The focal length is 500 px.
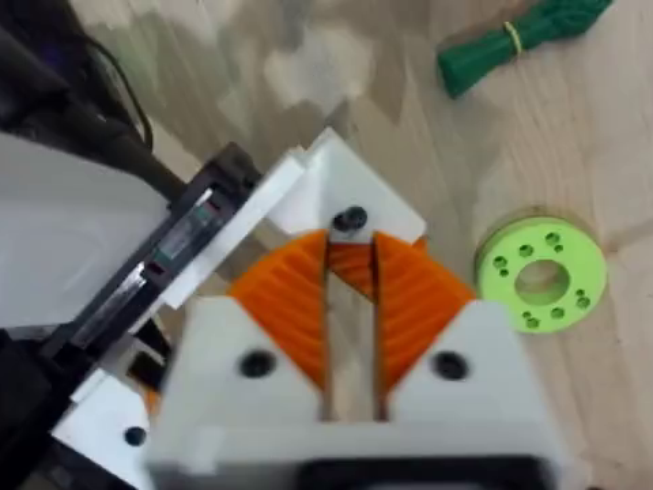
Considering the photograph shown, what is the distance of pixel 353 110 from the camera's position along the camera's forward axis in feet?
1.12

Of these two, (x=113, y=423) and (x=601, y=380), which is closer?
(x=113, y=423)

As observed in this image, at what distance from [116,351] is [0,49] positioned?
124mm

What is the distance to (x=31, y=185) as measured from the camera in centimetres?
13.2

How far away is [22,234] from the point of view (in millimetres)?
136

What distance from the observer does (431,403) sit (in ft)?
0.37

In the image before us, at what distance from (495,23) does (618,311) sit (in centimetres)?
23.5

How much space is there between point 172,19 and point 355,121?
0.14 meters

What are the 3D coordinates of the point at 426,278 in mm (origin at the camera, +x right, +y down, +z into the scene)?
(33, 11, 162)

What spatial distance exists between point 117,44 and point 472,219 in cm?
27.6

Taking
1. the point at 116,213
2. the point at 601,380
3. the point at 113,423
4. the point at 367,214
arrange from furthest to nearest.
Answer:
the point at 601,380, the point at 113,423, the point at 367,214, the point at 116,213

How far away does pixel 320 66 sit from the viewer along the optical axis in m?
0.33

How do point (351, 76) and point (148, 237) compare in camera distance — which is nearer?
point (148, 237)

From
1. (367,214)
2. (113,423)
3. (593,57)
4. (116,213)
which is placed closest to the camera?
(116,213)

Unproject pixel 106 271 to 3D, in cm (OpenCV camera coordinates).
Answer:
(-7.6, 0.9, 17.5)

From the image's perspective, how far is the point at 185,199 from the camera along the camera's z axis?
0.17 m

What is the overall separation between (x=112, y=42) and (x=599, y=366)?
441 millimetres

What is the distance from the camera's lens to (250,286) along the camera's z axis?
0.543 ft

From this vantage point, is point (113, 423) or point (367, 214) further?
point (113, 423)

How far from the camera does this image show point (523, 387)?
0.12 meters

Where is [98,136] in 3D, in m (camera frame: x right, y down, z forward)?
(-0.084, -0.040, 0.185)

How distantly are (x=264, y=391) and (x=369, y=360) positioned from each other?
0.32m

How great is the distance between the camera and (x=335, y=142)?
0.18m
